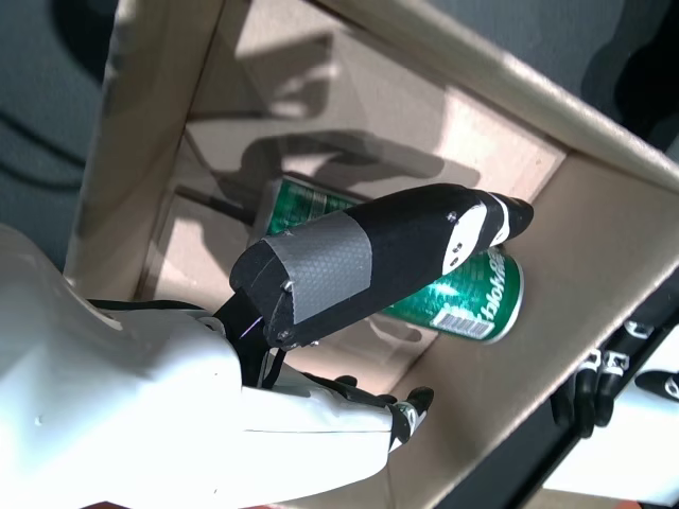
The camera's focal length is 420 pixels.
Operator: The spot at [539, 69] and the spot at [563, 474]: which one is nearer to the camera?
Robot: the spot at [539, 69]
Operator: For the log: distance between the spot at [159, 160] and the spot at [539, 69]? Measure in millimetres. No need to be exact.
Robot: 189 millimeters
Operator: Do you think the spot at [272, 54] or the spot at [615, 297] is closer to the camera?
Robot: the spot at [615, 297]
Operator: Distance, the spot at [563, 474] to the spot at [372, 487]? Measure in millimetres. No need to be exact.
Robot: 229 millimeters
